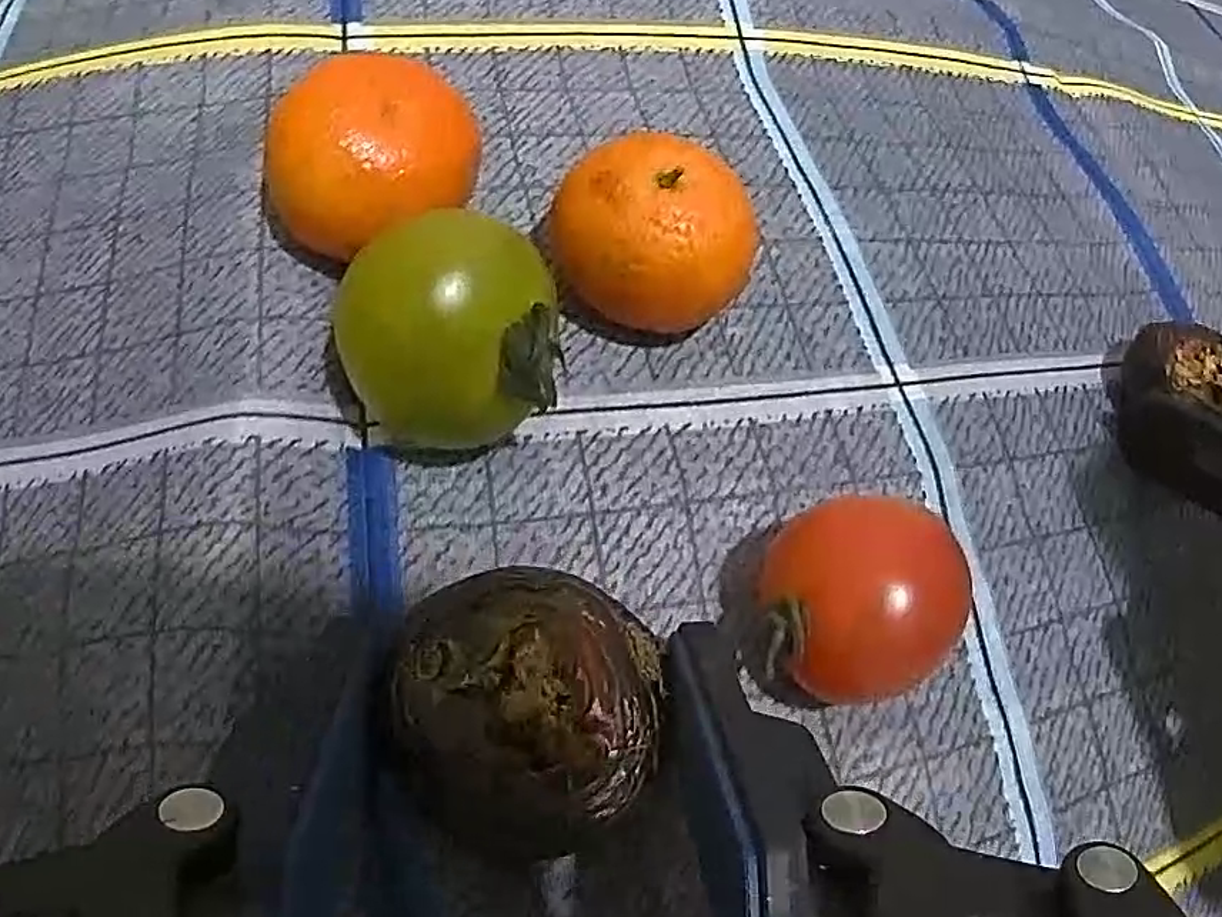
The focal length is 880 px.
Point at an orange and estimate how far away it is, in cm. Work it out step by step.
Pixel: (374, 140)
Opposite edges: (266, 193), (463, 99)
Size in the image = sqrt((463 - 266)^2 + (193 - 99)^2) = 218 px
Real size: about 3.9 cm
Depth = focal length * real size / size in the image = 880 * 3.9 / 218 = 15.7 cm
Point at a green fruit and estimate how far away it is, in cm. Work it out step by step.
Pixel: (446, 333)
Opposite edges: (399, 223), (503, 437)
Size in the image = sqrt((503 - 399)^2 + (437 - 223)^2) = 238 px
Real size: about 3.6 cm
Depth = focal length * real size / size in the image = 880 * 3.6 / 238 = 13.3 cm
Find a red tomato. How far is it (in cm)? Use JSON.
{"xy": [867, 592], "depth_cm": 11.1}
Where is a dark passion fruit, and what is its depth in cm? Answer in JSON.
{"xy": [526, 687], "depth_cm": 10.1}
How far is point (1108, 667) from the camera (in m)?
0.135
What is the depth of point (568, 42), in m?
0.211
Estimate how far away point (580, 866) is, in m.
0.114
